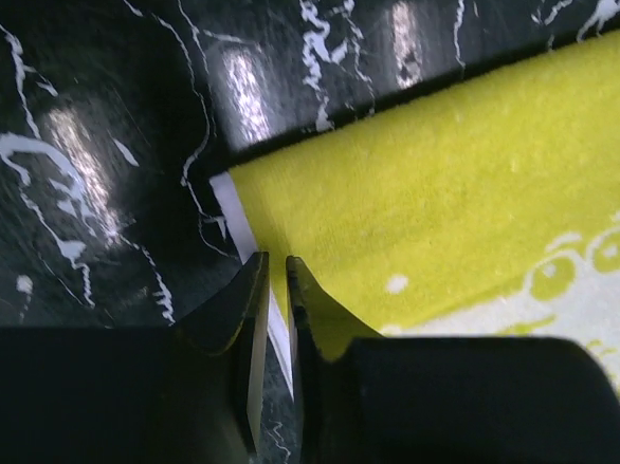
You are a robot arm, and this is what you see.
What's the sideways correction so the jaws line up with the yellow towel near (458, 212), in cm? right 7.2
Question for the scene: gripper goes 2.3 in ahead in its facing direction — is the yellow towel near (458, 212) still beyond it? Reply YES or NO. NO
